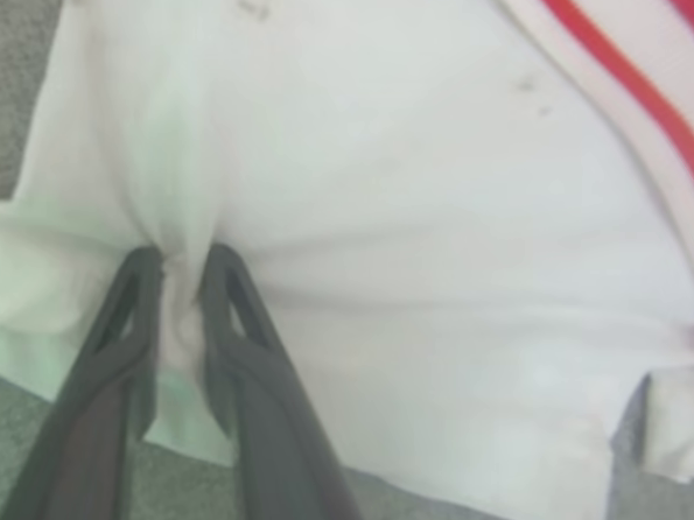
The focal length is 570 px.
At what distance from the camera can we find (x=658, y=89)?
11.9cm

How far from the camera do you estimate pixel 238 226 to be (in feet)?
0.310

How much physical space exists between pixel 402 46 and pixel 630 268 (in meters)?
0.060

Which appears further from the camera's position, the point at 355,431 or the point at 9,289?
the point at 355,431

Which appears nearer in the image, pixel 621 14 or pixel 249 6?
pixel 249 6

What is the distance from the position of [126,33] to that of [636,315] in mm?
107

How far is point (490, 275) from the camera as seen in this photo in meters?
0.112

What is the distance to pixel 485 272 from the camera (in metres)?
0.111

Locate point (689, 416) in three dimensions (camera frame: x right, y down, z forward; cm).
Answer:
(6.7, 3.1, 13.3)

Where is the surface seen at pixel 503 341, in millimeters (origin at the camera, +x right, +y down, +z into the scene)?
(28, 15, 116)

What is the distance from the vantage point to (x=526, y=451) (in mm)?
122

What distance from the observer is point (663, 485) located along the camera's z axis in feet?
0.454

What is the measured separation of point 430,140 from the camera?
4.08 inches

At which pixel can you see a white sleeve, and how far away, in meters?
(349, 173), 0.099 meters

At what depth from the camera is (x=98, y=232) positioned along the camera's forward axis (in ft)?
0.287

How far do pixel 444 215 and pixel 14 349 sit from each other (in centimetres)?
7.6

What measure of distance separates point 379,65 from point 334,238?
3.0cm
